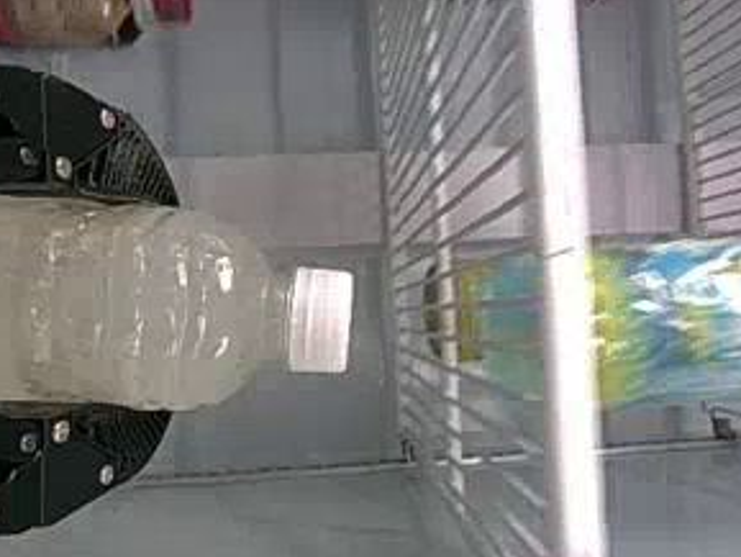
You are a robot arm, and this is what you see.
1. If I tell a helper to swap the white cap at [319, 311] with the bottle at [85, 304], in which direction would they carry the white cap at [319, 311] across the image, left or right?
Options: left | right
left
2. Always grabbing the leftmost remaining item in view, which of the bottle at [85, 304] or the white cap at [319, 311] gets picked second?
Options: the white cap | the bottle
the white cap
